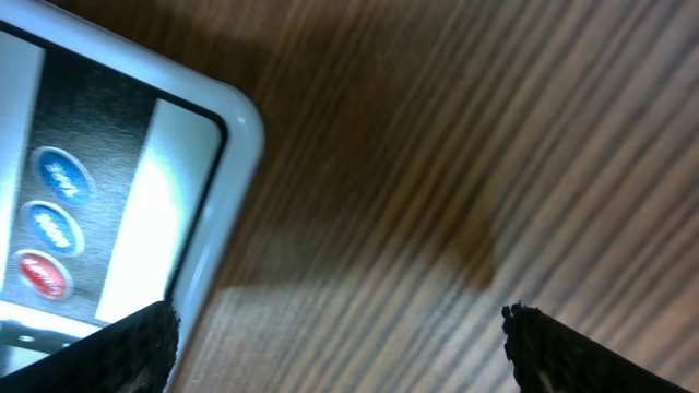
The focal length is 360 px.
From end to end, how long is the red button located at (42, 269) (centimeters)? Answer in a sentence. In real life, the red button located at (42, 269) is about 1.5 cm long.
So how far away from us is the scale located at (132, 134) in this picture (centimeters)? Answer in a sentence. From where the picture was taken, the scale located at (132, 134) is about 7.9 cm away.
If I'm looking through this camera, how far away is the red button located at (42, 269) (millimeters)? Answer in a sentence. Looking through the camera, the red button located at (42, 269) is about 89 mm away.
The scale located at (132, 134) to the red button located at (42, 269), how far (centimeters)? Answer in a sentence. Taking depth into account, the scale located at (132, 134) and the red button located at (42, 269) are 4.5 cm apart.
